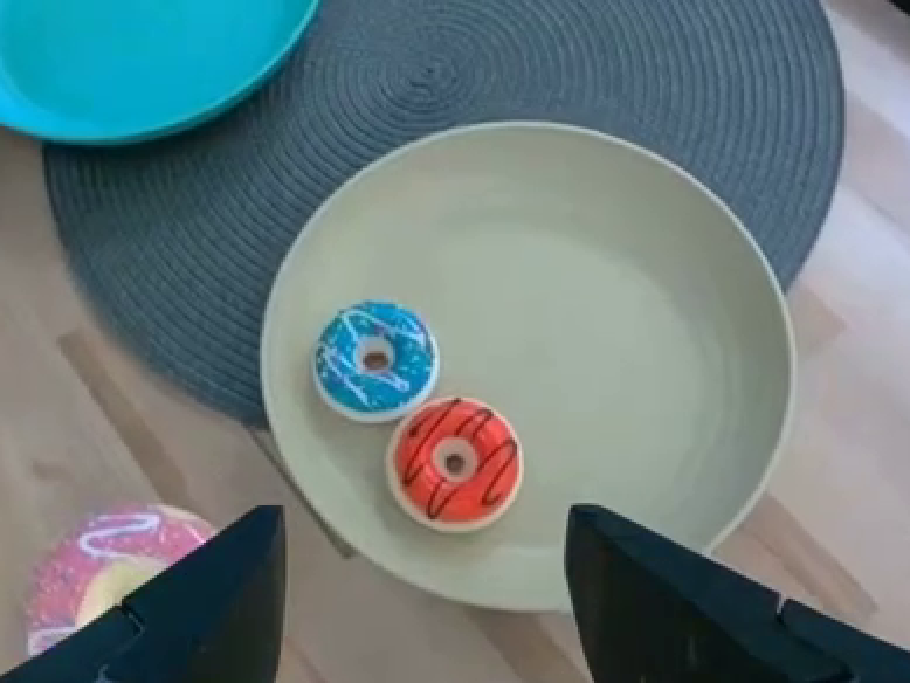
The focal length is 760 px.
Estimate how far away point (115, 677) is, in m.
0.061
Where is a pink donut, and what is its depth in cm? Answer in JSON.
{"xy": [132, 539], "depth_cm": 27.4}
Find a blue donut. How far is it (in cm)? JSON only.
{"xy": [377, 335], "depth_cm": 29.8}
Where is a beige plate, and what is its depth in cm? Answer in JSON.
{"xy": [578, 270], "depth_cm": 31.4}
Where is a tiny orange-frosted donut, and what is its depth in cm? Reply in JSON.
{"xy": [455, 459], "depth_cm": 27.7}
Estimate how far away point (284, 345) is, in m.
0.302
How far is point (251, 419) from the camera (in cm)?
31.2
